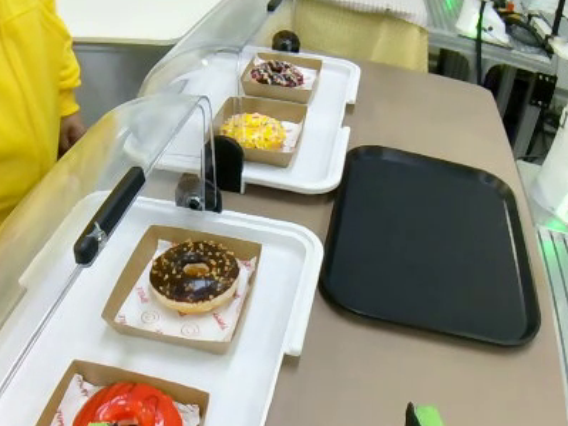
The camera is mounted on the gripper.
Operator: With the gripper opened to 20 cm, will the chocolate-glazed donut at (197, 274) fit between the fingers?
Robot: yep
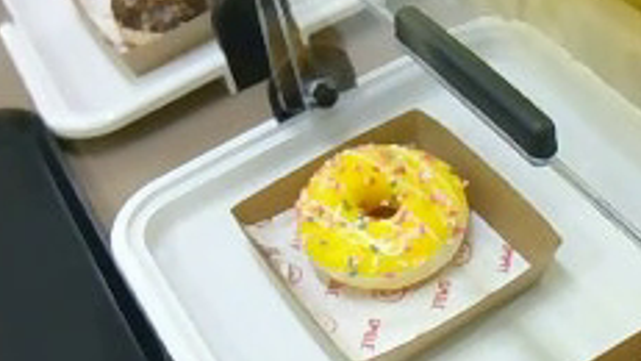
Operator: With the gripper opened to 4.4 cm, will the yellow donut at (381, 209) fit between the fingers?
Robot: nope
